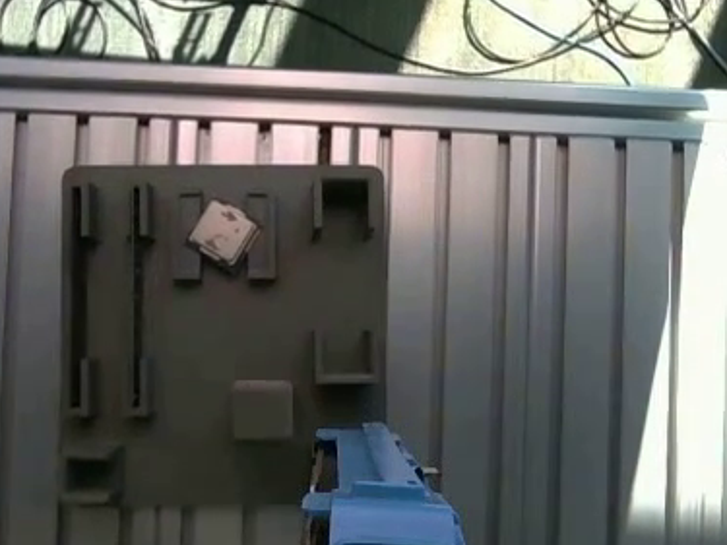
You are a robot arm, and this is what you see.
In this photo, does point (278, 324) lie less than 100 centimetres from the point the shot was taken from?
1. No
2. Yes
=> 2. Yes
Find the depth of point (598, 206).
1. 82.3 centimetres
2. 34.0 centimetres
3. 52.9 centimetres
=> 3. 52.9 centimetres
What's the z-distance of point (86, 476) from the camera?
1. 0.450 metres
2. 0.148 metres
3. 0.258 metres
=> 1. 0.450 metres
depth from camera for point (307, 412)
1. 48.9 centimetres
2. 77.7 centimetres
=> 1. 48.9 centimetres
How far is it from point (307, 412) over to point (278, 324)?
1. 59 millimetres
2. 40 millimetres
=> 1. 59 millimetres
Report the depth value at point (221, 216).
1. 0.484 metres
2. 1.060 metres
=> 1. 0.484 metres
